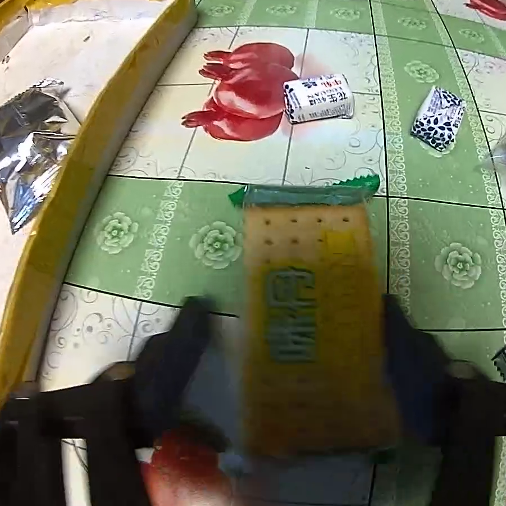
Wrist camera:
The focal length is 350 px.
the yellow cracker pack est. width = 5 centimetres
camera depth of the yellow cracker pack = 11 centimetres
d(the yellow cracker pack at (311, 292), the silver pouch at (23, 142)) = 15 centimetres
